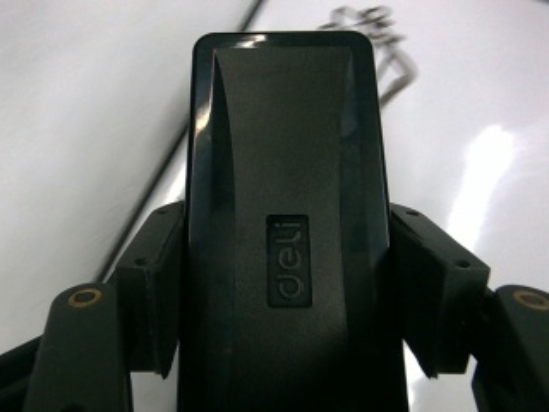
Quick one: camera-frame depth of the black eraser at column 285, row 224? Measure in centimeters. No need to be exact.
8 centimeters

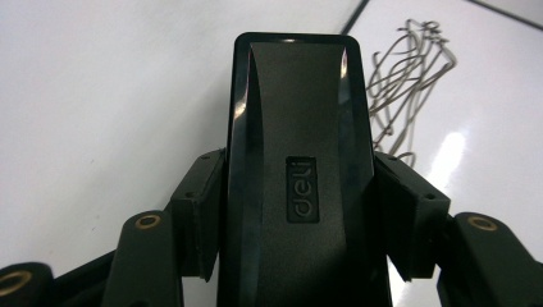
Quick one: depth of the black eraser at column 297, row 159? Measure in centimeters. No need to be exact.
8 centimeters

